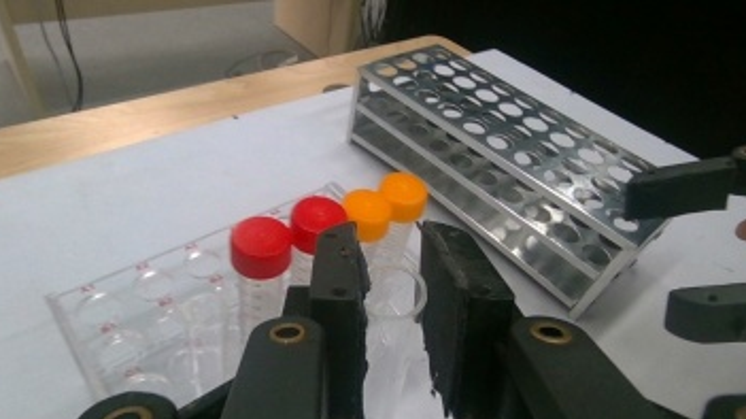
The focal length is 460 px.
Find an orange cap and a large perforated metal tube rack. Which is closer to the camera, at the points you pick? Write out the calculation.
Orange cap: at (368, 209), depth ~ 17.9 cm
Large perforated metal tube rack: at (519, 169), depth ~ 30.1 cm
Compare the depths: 17.9 < 30.1
Closer to the camera: orange cap
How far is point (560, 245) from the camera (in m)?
0.297
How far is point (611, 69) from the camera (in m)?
1.038
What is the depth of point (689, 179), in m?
0.198
